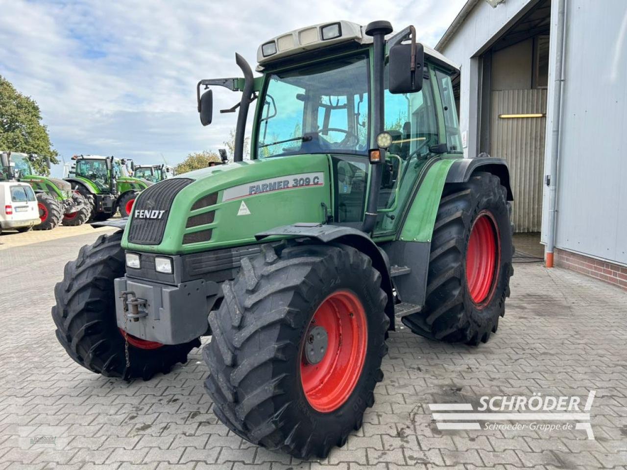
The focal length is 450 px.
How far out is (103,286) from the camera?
9.81ft

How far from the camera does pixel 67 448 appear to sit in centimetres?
250

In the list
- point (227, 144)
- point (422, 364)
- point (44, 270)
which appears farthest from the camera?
point (227, 144)

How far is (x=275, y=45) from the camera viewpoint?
3.30 m

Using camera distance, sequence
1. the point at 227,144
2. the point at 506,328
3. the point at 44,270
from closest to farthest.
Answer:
the point at 506,328, the point at 44,270, the point at 227,144

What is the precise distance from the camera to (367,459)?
232cm

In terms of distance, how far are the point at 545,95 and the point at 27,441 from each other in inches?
470

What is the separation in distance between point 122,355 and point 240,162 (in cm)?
158

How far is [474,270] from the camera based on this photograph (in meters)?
4.31

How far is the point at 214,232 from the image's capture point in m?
2.66

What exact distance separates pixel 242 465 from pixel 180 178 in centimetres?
170

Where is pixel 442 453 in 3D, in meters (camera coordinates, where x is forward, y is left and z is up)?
(2.36, -0.67, -1.14)

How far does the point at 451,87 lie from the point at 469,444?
3240mm

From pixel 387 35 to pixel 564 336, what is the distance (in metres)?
3.08

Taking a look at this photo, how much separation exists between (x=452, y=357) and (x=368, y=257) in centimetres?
160

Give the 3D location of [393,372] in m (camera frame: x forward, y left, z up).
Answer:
(3.39, -0.60, -1.03)

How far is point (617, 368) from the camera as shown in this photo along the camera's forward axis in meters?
3.39

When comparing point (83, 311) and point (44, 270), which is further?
point (44, 270)

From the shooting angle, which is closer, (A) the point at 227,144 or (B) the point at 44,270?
(B) the point at 44,270

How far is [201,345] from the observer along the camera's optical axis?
3.96 meters

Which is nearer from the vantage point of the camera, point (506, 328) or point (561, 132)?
point (506, 328)

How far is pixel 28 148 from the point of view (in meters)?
37.6

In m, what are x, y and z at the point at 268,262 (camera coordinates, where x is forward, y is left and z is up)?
(2.32, 0.23, -0.14)
